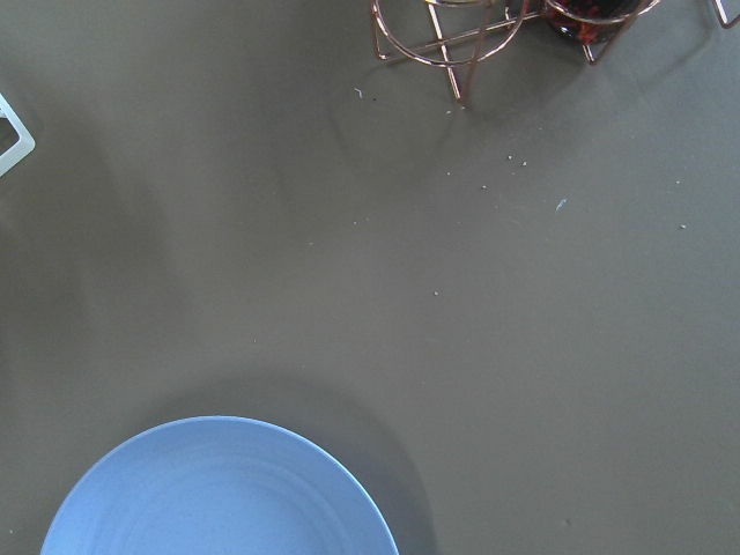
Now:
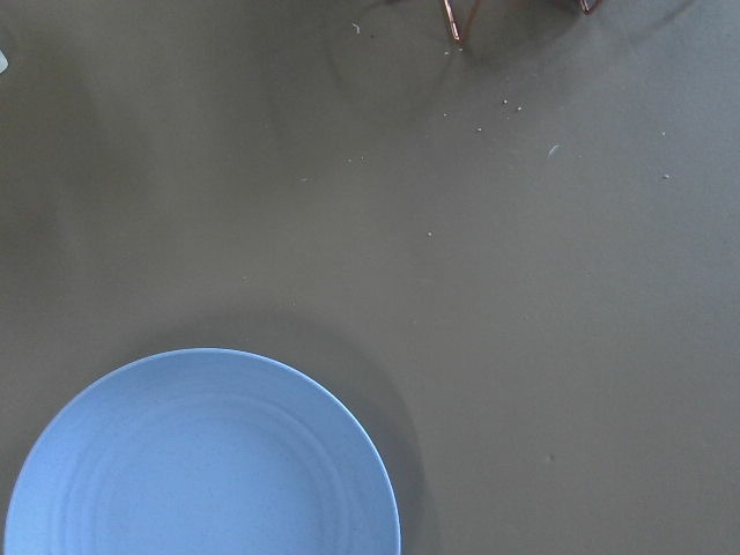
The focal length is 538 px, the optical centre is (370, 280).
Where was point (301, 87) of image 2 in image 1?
[306, 153]
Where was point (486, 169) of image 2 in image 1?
[492, 226]
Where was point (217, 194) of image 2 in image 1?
[228, 261]
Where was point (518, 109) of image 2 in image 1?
[523, 164]
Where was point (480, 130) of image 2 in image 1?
[485, 187]
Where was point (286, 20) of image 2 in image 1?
[290, 89]
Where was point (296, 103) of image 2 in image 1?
[302, 169]
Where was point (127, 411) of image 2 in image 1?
[146, 474]
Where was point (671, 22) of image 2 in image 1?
[682, 66]
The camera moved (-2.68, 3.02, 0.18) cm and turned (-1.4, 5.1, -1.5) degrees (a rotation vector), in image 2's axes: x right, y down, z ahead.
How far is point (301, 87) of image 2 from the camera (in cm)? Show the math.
In image 1: (306, 153)
Lens distortion: small
With the camera's turn undone = (306, 153) rotated by (1.4, -5.1, 1.5) degrees = (260, 135)
Parallax in y = 135 - 87 = 48 px
Pixels from centre = 135 - 280 = -145 px
Depth = (focal length · move down - pixels from centre · move ahead) / parallax = (538 · 3.02 - (-145) · 0.18) / 48 = (1624.76 - (-26.1)) / 48 = 1650.86 / 48 = 34.4 cm
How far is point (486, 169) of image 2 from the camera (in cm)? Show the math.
In image 1: (492, 226)
Lens distortion: small
With the camera's turn undone = (492, 226) rotated by (1.4, -5.1, 1.5) degrees = (444, 216)
Parallax in y = 216 - 169 = 47 px
Pixels from centre = 216 - 280 = -64 px
Depth = (focal length · move down - pixels from centre · move ahead) / parallax = (538 · 3.02 - (-64) · 0.18) / 47 = (1624.76 - (-11.52)) / 47 = 1636.28 / 47 = 34.8 cm
